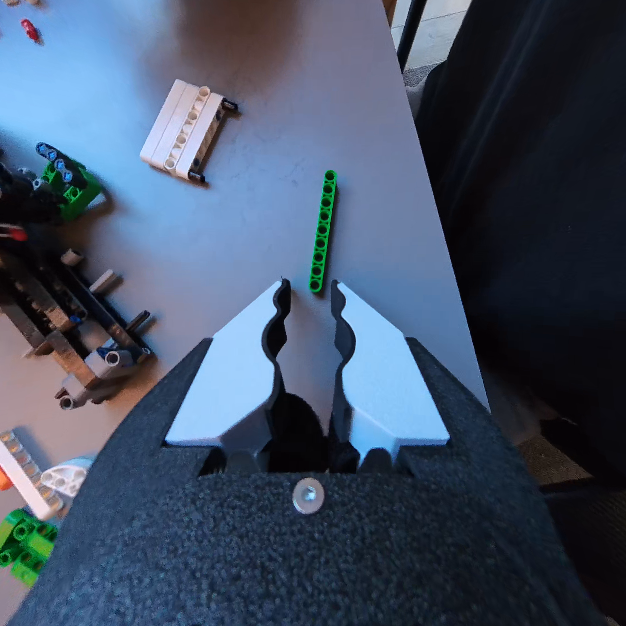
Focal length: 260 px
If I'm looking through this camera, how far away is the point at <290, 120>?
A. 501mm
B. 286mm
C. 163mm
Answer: C
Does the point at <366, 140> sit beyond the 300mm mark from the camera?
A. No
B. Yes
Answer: A
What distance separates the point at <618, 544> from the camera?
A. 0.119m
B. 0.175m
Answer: B
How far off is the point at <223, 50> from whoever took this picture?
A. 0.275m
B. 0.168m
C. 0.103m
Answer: B
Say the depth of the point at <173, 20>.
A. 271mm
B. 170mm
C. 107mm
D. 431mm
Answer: B
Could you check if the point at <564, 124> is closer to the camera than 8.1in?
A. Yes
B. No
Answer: A
